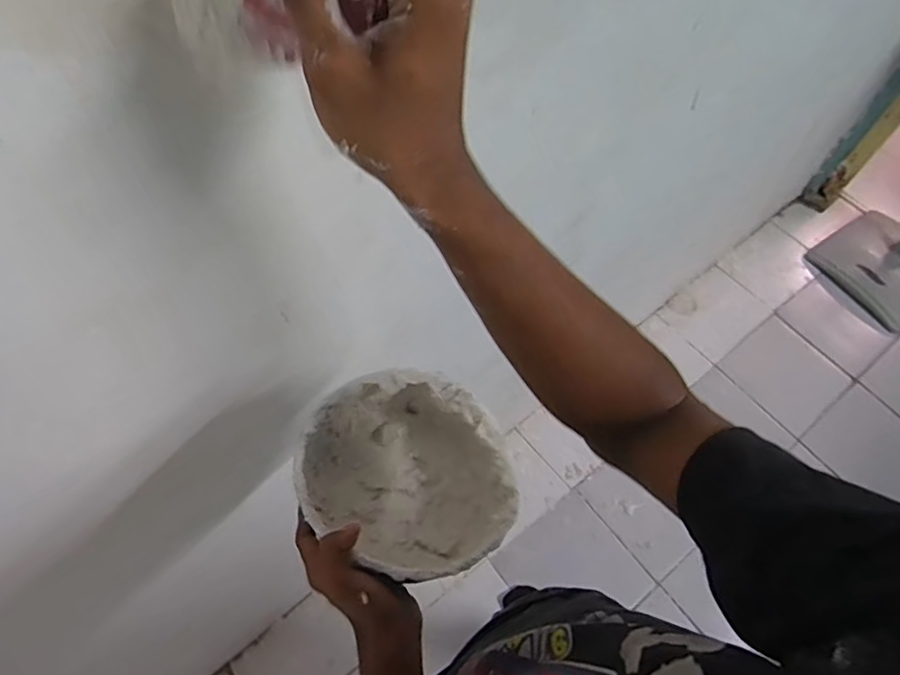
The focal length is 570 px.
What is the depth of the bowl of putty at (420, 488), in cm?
52.8
